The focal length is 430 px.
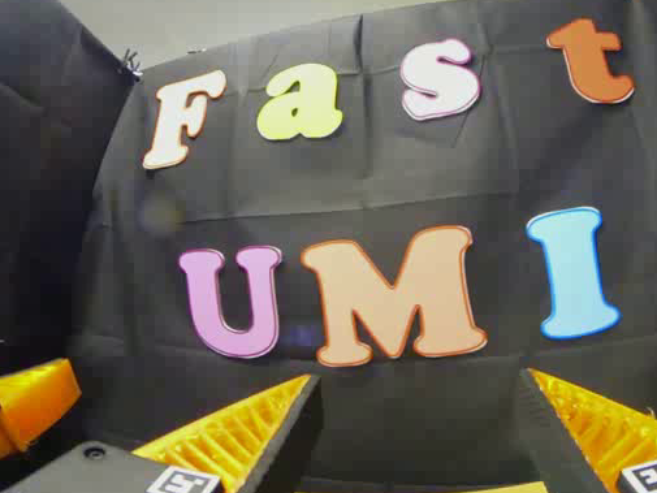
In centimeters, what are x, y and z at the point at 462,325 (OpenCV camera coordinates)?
(26.0, 18.0, 80.7)

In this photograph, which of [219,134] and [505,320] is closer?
[505,320]

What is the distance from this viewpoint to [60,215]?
104.2 cm

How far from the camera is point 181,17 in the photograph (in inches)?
90.17

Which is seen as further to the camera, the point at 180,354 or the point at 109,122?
the point at 109,122

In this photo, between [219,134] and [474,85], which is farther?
[219,134]

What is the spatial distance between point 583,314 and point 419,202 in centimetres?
42.8

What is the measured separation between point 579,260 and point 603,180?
0.670 feet

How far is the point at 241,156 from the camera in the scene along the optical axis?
1054mm

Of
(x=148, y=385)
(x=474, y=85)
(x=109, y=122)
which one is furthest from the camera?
(x=109, y=122)

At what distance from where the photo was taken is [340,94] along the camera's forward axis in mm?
1005

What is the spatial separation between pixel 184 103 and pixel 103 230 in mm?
486

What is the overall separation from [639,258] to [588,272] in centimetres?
11.6

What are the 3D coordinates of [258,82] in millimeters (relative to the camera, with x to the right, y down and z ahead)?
(-209, -506, 1100)

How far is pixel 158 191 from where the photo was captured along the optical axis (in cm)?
112.3

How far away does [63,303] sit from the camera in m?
1.064

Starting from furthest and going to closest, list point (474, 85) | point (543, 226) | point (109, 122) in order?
point (109, 122) > point (474, 85) > point (543, 226)

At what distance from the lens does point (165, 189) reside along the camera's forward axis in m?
1.115

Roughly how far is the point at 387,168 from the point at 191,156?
545 millimetres

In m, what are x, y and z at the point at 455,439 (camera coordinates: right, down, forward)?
(0.241, 0.453, 0.769)

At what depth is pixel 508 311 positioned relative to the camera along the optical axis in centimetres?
77.7

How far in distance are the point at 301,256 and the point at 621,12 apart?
3.661 ft

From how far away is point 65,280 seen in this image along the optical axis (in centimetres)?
107.1
